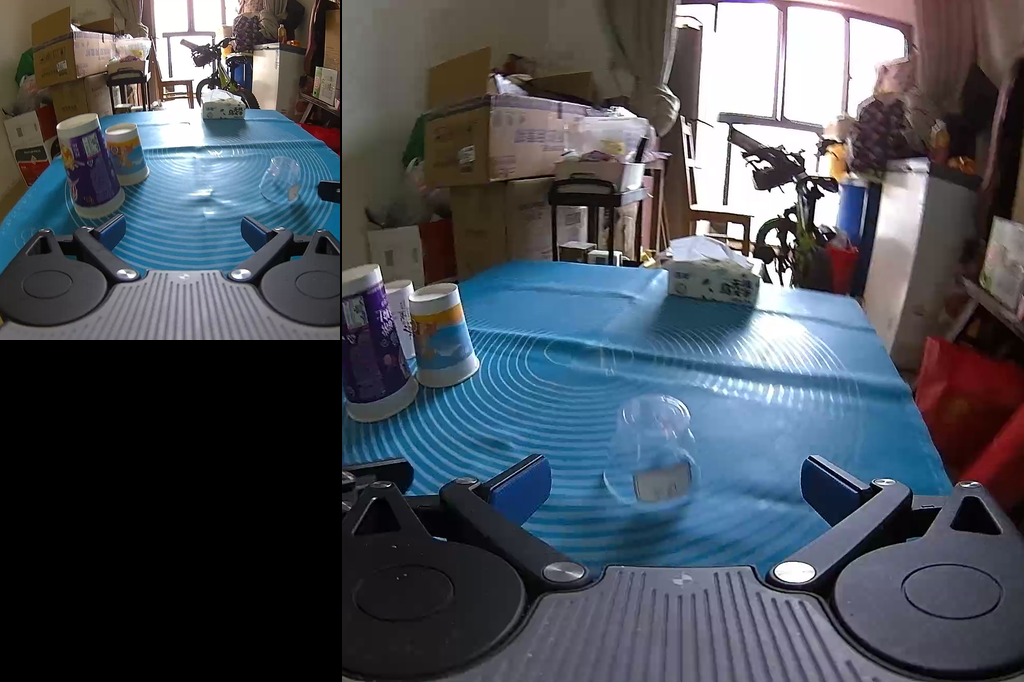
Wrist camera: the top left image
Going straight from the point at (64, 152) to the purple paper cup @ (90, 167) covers 3.7 centimeters.
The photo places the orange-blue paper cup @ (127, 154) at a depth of 28.4 centimeters.
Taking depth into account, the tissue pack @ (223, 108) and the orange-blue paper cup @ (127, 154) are 37.2 centimeters apart.
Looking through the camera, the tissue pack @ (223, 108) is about 54.1 centimeters away.
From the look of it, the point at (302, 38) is 127.0 centimeters from the camera.
